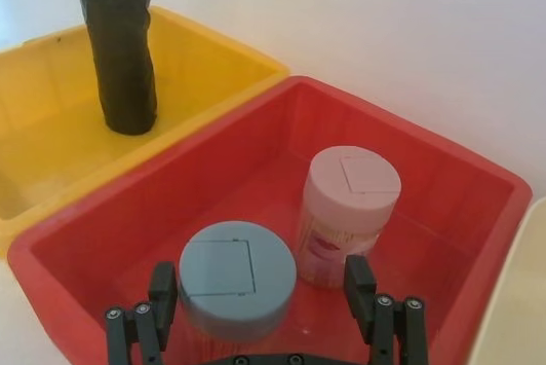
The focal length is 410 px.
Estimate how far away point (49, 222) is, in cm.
20.4
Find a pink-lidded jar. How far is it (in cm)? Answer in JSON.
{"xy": [350, 202], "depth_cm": 21.2}
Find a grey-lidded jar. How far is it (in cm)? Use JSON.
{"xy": [237, 277], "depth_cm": 16.2}
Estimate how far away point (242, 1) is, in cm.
41.6
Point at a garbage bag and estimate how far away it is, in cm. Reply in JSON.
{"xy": [121, 31], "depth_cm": 29.5}
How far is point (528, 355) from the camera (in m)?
0.24
